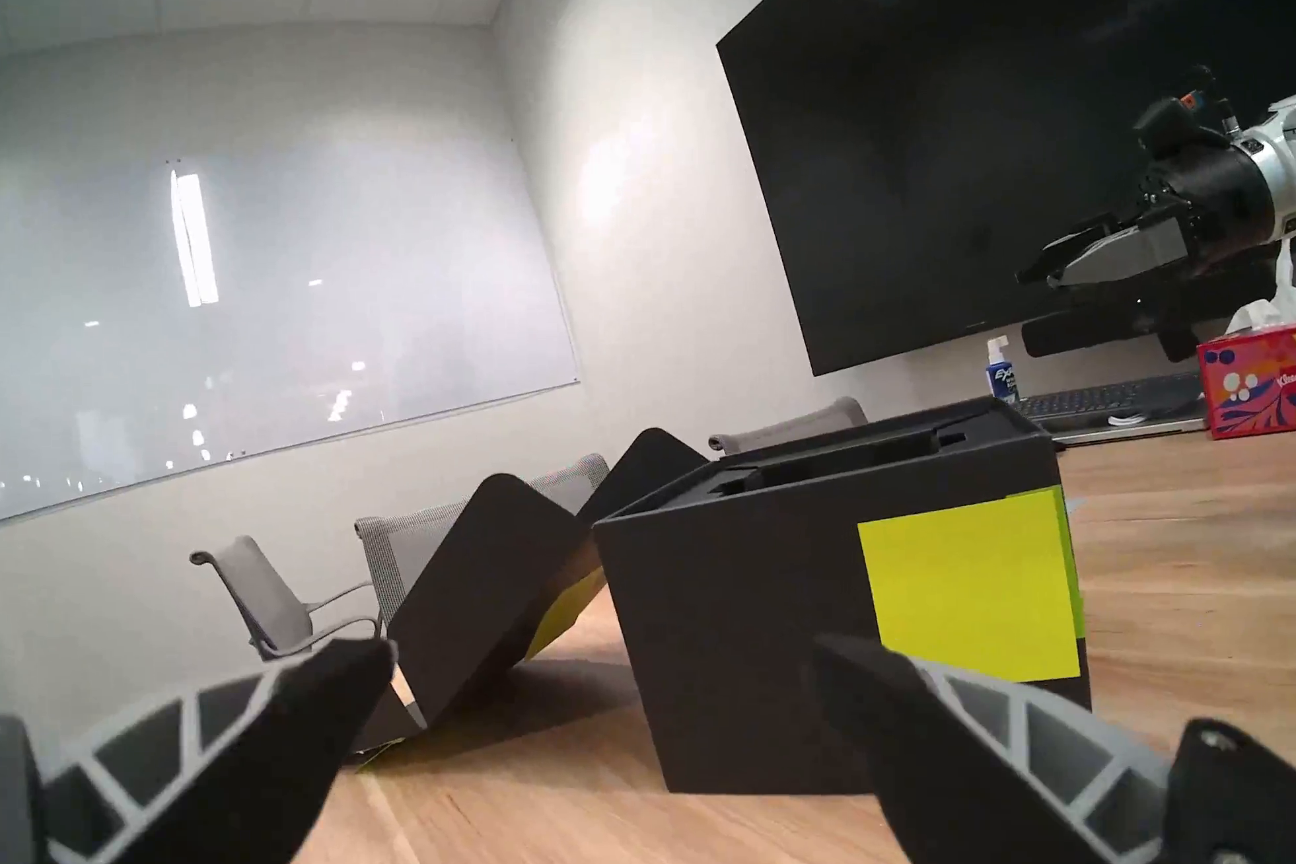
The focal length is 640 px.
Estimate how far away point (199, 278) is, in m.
2.259
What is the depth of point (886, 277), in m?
1.426
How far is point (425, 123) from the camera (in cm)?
271.8
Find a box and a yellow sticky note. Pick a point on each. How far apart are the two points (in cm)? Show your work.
Box: at (911, 534), depth ≈ 24.6 cm
Yellow sticky note: at (970, 584), depth ≈ 23.9 cm
Gap across the image ≈ 2.8 cm
Depth gap = 24.6 − 23.9 = 0.7 cm
Straight-line distance = √(gap across the image² + depth gap²) = √(2.8² + 0.7²) = 2.9 cm
